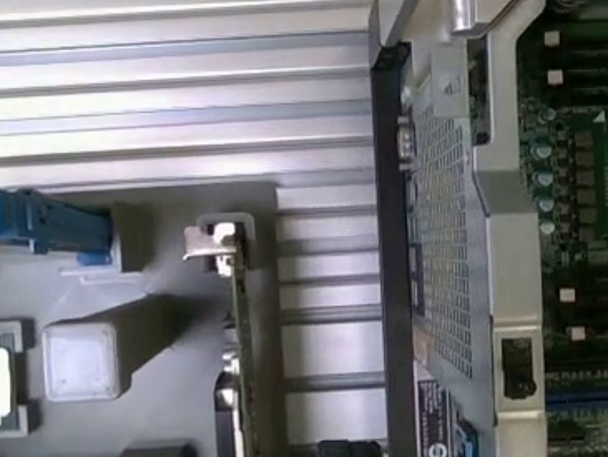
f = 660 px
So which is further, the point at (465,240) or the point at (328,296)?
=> the point at (328,296)
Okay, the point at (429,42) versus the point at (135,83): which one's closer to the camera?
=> the point at (429,42)
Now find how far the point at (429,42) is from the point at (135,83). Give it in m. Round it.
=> 0.17 m
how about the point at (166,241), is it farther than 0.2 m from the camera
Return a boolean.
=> true
